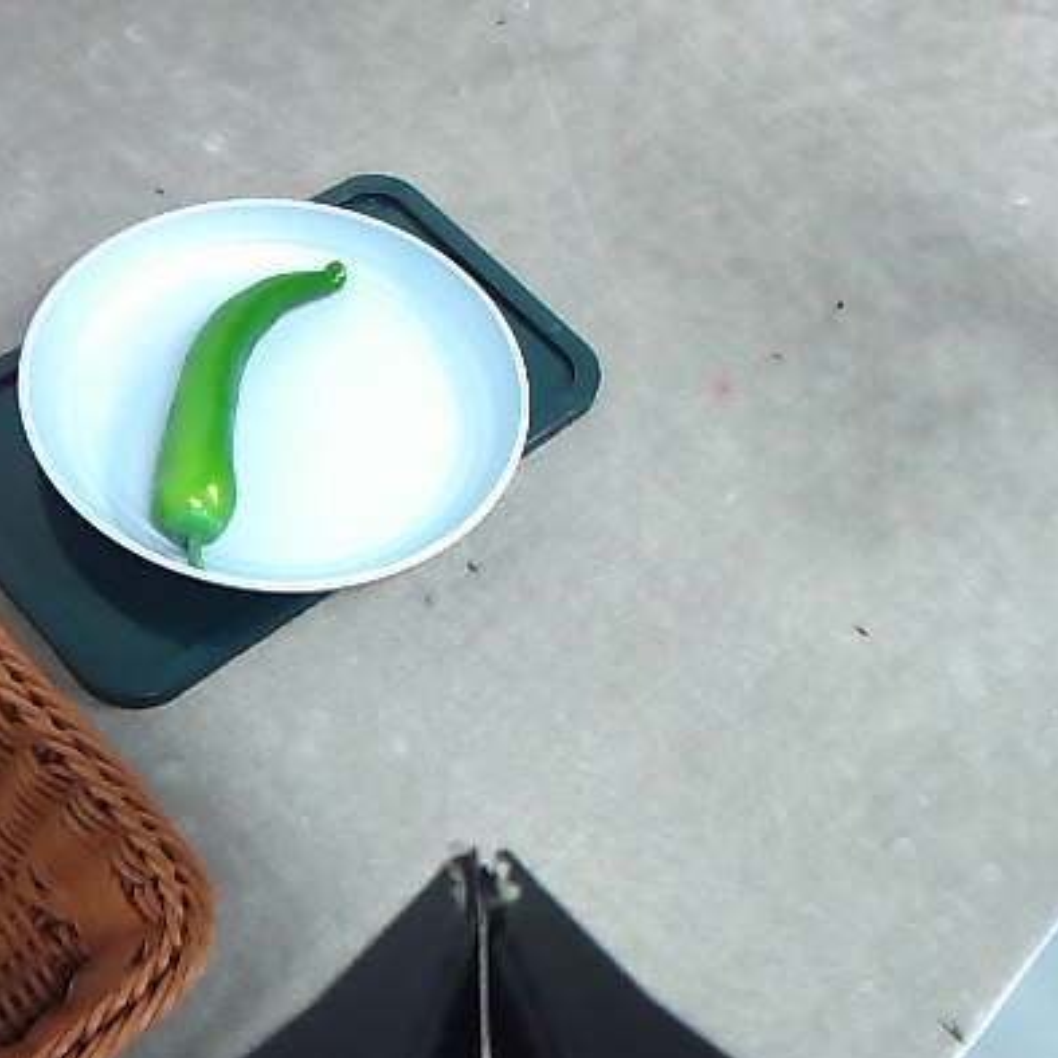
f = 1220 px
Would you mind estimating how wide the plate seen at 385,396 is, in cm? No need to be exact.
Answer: 20
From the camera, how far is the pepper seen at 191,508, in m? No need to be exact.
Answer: 0.45
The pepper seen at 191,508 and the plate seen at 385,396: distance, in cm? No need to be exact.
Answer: 12
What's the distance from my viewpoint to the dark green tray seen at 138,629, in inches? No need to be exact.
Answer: 18
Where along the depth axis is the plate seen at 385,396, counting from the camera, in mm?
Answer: 527
